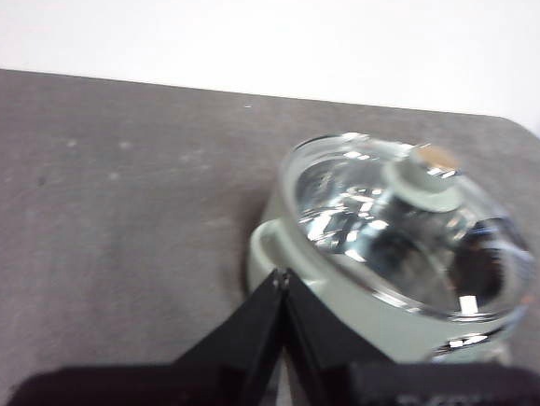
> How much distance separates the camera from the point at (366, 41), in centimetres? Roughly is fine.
About 82 cm
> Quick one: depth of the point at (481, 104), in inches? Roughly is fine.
About 41 in
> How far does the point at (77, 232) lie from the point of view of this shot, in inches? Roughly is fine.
About 17 in
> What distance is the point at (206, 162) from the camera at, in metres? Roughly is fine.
About 0.60 m
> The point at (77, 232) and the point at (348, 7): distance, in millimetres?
About 608 mm
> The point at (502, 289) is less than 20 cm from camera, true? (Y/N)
N
